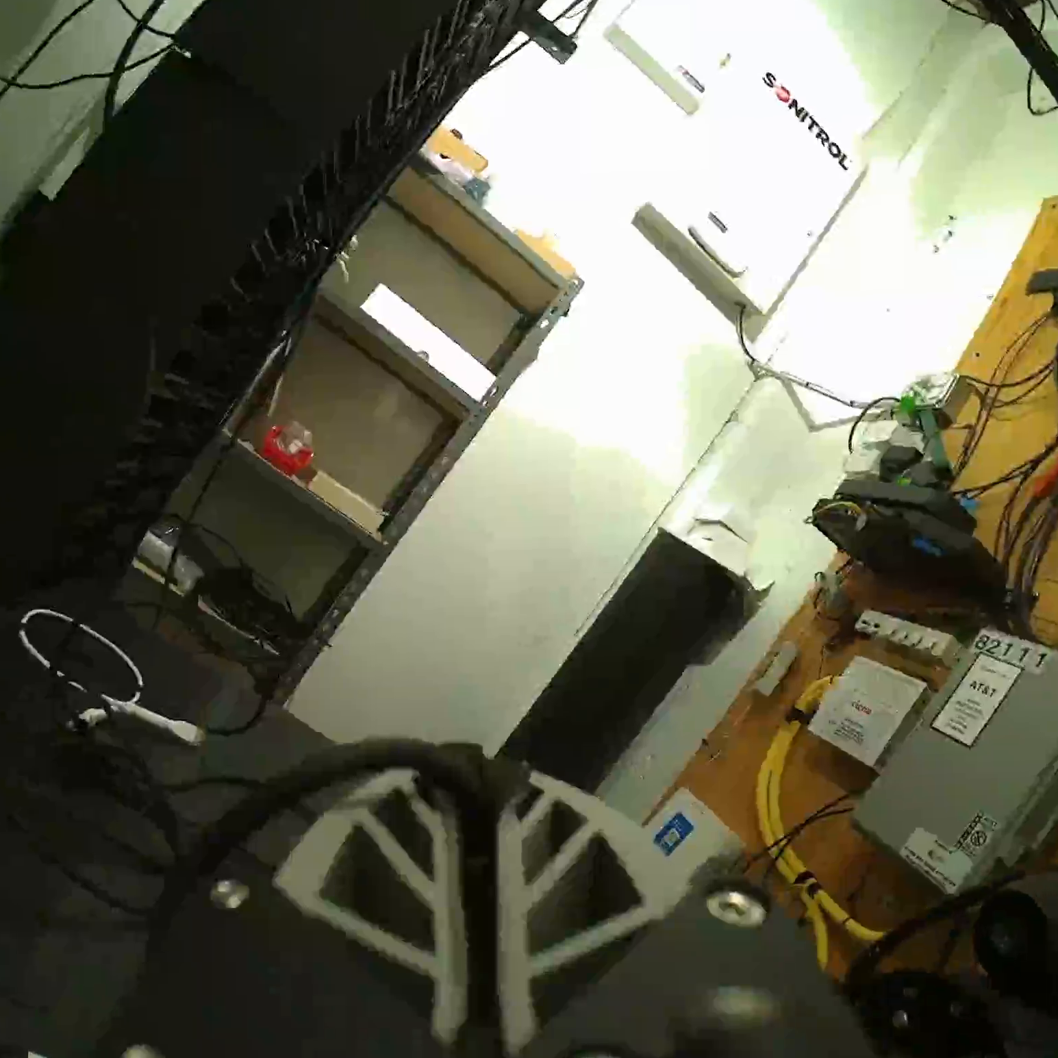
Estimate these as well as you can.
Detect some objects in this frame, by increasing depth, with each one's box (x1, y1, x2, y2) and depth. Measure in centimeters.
yellow cable: [756, 677, 883, 966]; 103.6 cm
black electronic device: [810, 478, 1006, 608]; 106.9 cm
small white wall box: [809, 657, 927, 767]; 113.3 cm
small white wall box: [643, 789, 747, 896]; 127.9 cm
red object: [260, 425, 314, 479]; 144.6 cm
wooden shelf unit: [191, 155, 582, 699]; 172.7 cm

